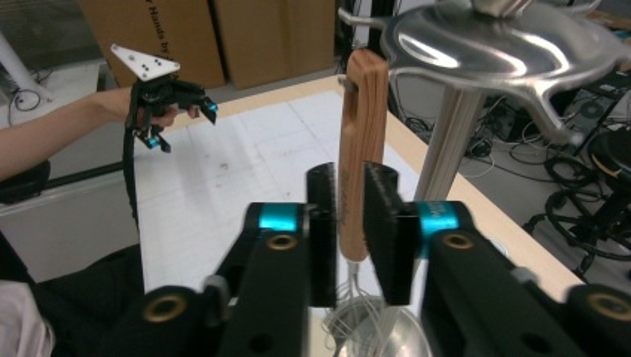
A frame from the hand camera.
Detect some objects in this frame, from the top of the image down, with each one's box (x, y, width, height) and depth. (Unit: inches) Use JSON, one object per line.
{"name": "cardboard box", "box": [79, 0, 146, 88], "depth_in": 72.7}
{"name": "cardboard box", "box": [213, 0, 123, 89], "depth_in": 78.7}

